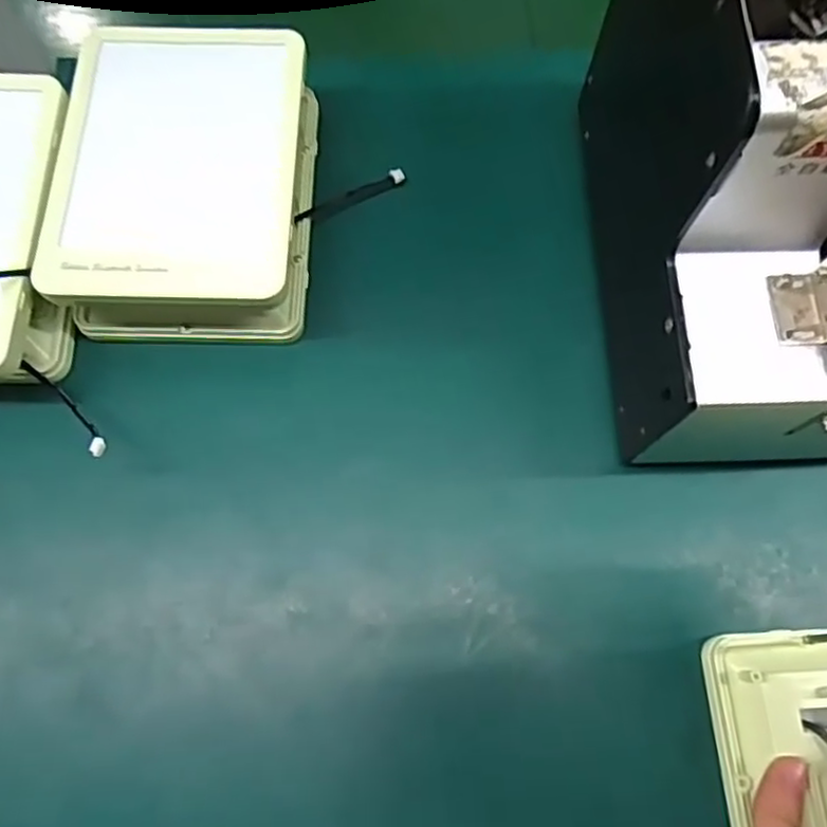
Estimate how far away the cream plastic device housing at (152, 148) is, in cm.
29.5
